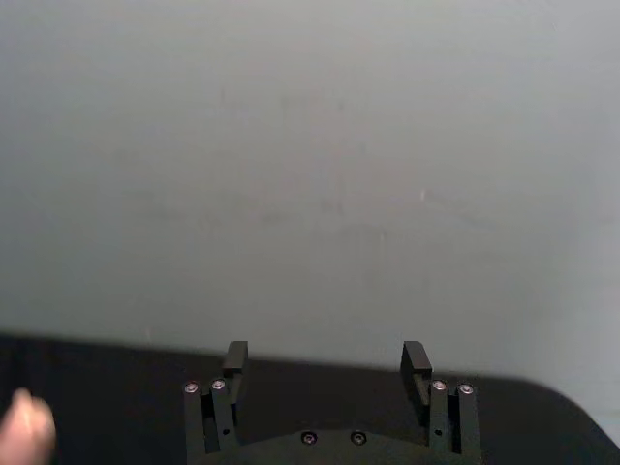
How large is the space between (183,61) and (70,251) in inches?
9.77

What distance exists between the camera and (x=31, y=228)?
0.425 meters

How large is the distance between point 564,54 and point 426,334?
31.6cm

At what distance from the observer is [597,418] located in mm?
464

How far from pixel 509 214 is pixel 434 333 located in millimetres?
157

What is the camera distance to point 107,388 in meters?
0.379

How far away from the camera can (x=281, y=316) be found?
44.2 centimetres

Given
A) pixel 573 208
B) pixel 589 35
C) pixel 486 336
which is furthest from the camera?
pixel 486 336

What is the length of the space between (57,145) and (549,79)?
1.636 ft

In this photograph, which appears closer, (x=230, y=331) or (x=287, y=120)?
(x=287, y=120)

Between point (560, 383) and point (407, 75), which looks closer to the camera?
point (407, 75)

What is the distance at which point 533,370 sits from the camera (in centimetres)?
45.0

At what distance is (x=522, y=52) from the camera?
355mm

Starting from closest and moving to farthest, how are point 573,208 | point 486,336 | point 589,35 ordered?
1. point 589,35
2. point 573,208
3. point 486,336

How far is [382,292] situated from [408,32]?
26.5 cm

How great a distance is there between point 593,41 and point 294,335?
42.0 centimetres

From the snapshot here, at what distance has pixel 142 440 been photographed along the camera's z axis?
0.336 m

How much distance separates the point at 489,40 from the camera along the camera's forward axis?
0.353 metres

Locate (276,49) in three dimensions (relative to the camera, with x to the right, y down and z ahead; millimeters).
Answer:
(-30, -175, 364)

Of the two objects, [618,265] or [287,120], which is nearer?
[287,120]

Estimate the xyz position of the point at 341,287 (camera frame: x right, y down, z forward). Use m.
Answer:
(0.038, 0.061, 0.429)

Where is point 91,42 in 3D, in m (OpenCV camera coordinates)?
(-0.211, -0.186, 0.369)

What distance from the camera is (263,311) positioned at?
0.441 m
